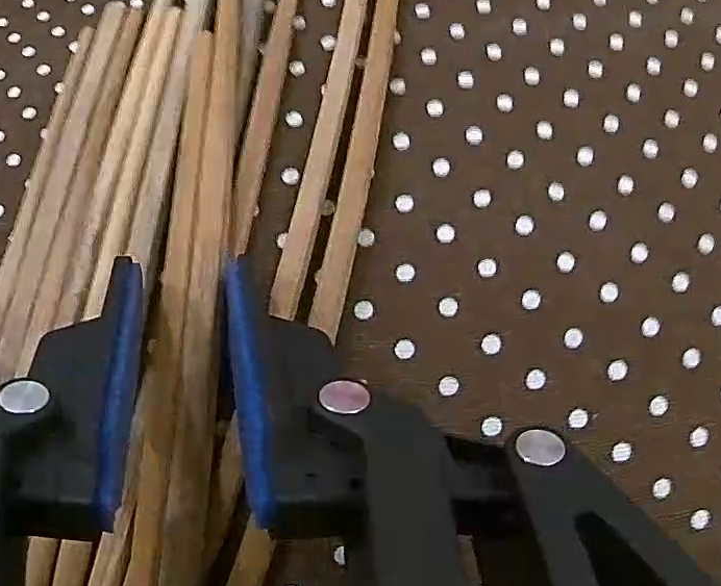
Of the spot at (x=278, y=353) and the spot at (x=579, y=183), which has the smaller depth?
spot at (x=278, y=353)

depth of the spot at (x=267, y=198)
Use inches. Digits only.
5.4

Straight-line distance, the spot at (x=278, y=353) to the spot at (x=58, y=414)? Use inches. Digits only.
1.3

